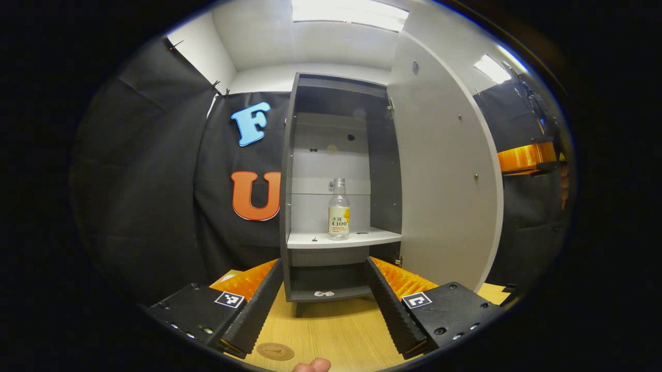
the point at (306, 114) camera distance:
26.2 inches.
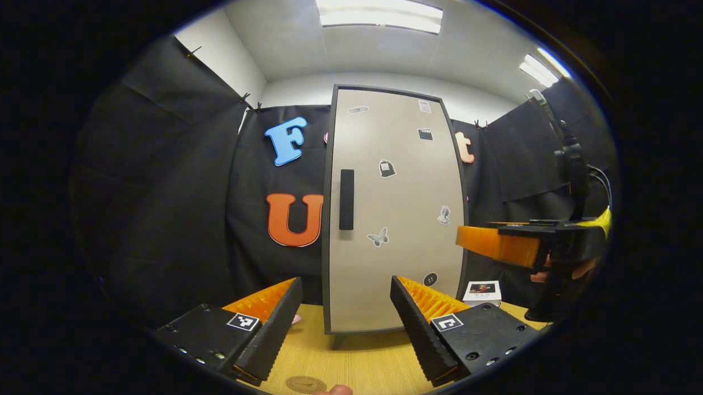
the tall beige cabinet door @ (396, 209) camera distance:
15.3 inches.
